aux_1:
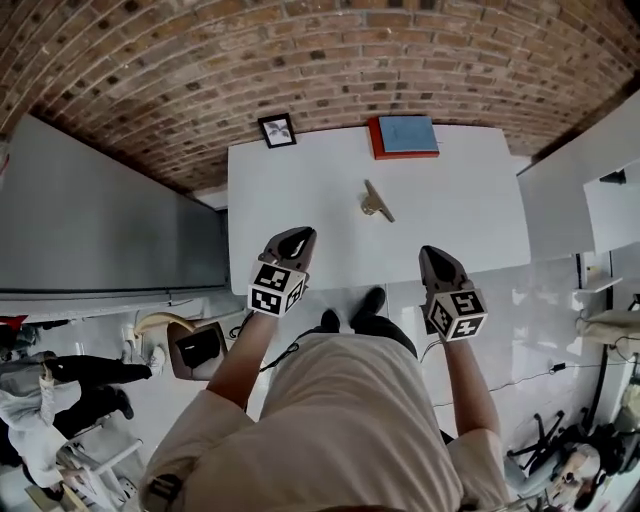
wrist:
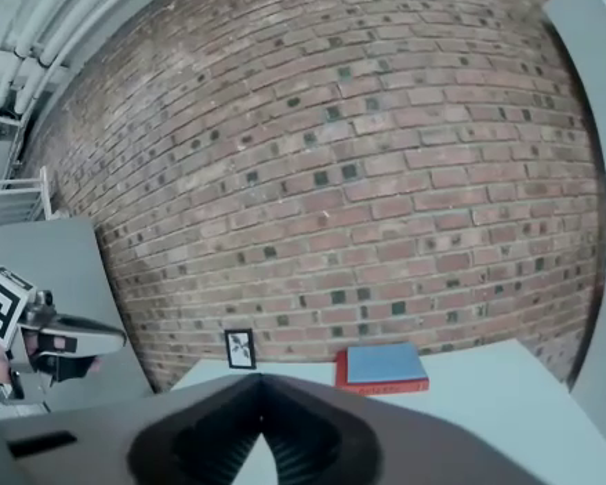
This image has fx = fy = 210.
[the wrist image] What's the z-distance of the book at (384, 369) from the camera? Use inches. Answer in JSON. {"result_in": 19.6}
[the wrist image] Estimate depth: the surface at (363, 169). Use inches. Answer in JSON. {"result_in": 22.4}
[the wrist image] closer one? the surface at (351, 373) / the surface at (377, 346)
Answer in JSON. {"result": "surface at (351, 373)"}
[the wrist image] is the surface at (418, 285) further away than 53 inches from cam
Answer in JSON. {"result": false}
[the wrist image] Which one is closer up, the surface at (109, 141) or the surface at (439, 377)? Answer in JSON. {"result": "surface at (439, 377)"}
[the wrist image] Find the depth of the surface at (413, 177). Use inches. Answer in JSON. {"result_in": 21.7}
